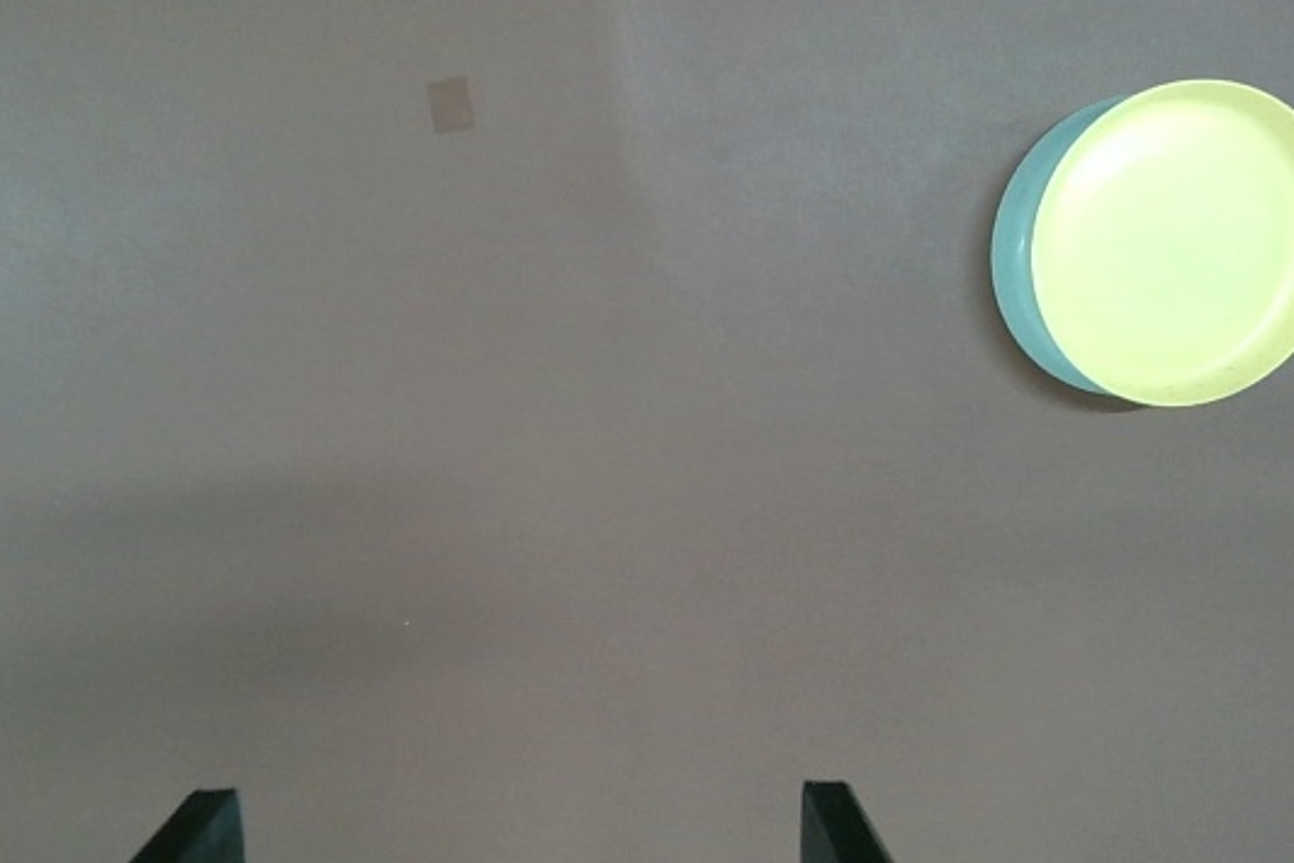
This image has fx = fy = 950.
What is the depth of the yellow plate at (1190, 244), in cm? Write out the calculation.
True size ≈ 18.4 cm
Edge pixels: (1168, 83), (1168, 407)
Size in pixels = 407 - 83 = 324 px
Depth = focal length × true size / size in pixels = 950 × 18.4 / 324 = 54.0 cm
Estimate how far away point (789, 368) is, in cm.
57.8
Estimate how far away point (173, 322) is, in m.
0.564
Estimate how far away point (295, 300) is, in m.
0.563
